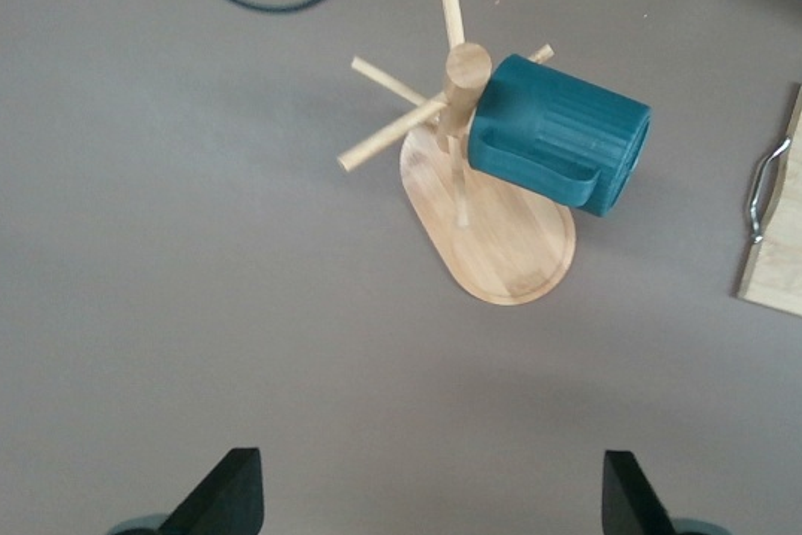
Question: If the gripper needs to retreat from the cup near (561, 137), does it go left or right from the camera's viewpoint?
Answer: left

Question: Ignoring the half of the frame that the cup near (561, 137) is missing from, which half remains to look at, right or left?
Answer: right

